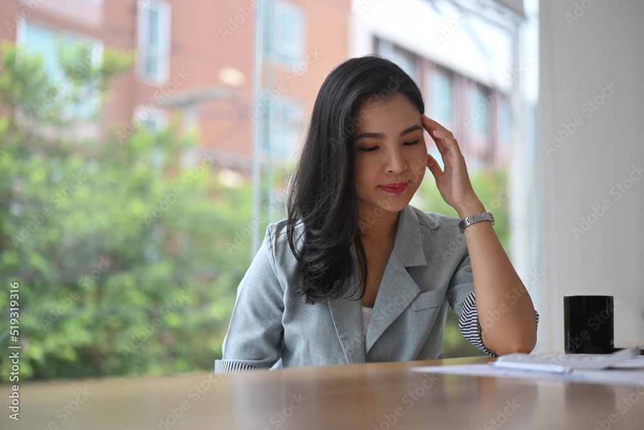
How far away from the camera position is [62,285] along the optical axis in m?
4.08

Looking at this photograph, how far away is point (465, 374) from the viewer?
2.51ft

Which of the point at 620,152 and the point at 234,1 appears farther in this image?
the point at 234,1

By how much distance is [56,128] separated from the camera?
4.13 m

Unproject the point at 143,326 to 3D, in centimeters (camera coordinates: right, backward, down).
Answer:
(-136, -446, 85)

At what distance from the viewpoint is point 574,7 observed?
12.8ft

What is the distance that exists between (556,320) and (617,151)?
122 cm

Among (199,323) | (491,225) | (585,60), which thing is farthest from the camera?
(199,323)

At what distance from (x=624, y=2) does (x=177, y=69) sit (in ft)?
11.2

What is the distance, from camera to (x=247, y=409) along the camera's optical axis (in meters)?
0.52

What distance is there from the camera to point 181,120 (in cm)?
486

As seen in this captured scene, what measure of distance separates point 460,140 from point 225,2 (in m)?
2.62

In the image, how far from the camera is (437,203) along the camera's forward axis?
5.36 meters

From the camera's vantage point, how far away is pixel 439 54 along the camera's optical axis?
5.76 metres

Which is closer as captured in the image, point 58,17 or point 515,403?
point 515,403

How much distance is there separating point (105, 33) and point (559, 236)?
363 centimetres

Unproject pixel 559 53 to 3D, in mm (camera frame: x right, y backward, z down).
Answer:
(1576, -3891, -1073)

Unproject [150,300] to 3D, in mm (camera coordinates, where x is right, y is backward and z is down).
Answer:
(-1313, -4484, 656)

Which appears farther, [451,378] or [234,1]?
[234,1]

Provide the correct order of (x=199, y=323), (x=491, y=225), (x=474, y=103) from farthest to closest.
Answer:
(x=474, y=103) → (x=199, y=323) → (x=491, y=225)

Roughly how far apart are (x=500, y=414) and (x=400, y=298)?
29.8 inches

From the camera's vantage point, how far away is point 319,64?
541cm

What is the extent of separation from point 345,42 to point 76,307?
132 inches
